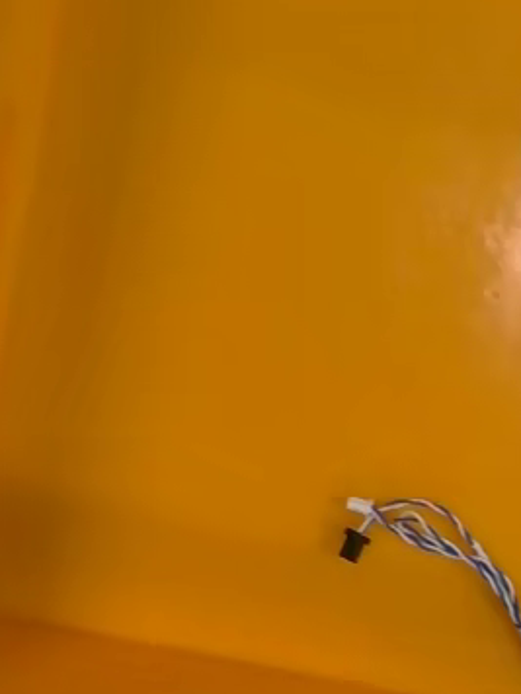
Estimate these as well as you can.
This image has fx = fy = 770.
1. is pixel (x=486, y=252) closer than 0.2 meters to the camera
no
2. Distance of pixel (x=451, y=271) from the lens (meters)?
0.260 meters
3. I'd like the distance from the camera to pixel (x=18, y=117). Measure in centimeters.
24.2 centimeters
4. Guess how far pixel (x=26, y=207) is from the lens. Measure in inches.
9.8 inches
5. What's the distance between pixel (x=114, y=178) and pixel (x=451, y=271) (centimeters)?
11.3 centimeters
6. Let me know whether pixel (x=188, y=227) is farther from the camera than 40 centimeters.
no
